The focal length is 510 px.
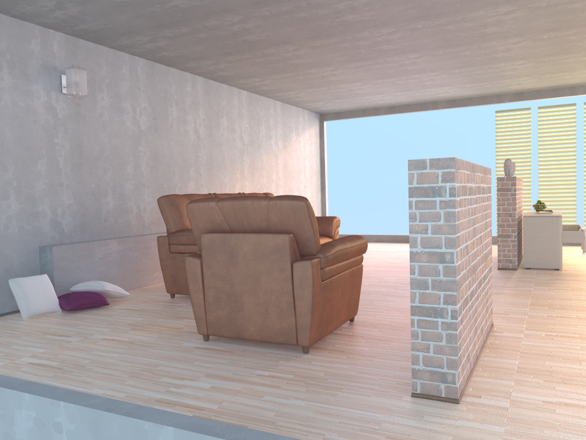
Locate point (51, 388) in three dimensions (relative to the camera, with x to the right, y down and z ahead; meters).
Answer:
(-1.01, 0.71, 2.13)

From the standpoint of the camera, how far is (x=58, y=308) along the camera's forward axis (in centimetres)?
421

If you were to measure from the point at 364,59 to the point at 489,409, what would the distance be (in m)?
4.62

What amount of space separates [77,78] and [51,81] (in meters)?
0.22

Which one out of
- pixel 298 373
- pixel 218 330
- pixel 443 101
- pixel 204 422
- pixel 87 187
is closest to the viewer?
pixel 204 422

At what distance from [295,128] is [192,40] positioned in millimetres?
4029

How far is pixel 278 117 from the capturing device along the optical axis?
836cm

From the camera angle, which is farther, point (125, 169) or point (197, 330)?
point (125, 169)

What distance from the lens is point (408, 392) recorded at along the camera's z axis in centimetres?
233

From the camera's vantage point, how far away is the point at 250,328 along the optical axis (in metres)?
3.04

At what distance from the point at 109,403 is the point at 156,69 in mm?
4615

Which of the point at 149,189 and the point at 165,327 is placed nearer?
the point at 165,327

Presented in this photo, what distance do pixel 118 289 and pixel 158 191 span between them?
157cm

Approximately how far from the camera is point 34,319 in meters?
3.98

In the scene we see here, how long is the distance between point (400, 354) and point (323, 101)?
245 inches

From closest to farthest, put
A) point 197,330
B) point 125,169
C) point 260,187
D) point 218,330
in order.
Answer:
point 218,330
point 197,330
point 125,169
point 260,187

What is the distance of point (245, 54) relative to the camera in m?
5.56

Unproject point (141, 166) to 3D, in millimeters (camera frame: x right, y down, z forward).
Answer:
(-1666, -587, 5566)

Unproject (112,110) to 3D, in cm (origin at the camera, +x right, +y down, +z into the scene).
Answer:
(-185, -112, 521)

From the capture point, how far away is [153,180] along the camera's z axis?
18.8 feet

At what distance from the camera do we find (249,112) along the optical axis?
7570 millimetres

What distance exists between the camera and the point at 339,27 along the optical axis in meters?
4.75
